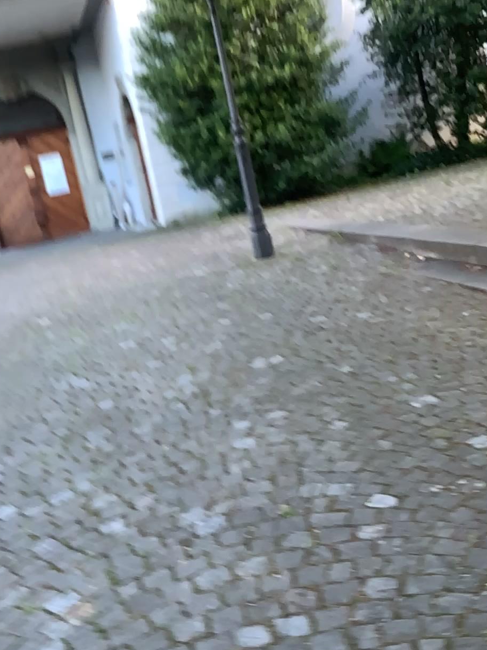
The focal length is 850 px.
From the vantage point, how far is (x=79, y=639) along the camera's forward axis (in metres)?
2.31

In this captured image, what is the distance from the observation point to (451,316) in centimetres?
468

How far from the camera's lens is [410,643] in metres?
2.03

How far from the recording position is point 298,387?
3973mm

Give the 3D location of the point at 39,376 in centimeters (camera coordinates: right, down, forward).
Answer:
(-119, 30, 498)

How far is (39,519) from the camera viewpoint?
3092mm

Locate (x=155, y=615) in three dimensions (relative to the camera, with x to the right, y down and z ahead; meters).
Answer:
(-0.24, 0.79, 2.36)

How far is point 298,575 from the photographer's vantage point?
95.2 inches

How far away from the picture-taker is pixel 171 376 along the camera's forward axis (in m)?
4.49

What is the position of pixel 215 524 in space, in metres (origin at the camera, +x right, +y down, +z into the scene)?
(-0.09, 0.65, 2.82)

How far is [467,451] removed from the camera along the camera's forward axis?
301cm

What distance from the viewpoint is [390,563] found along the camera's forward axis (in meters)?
2.38
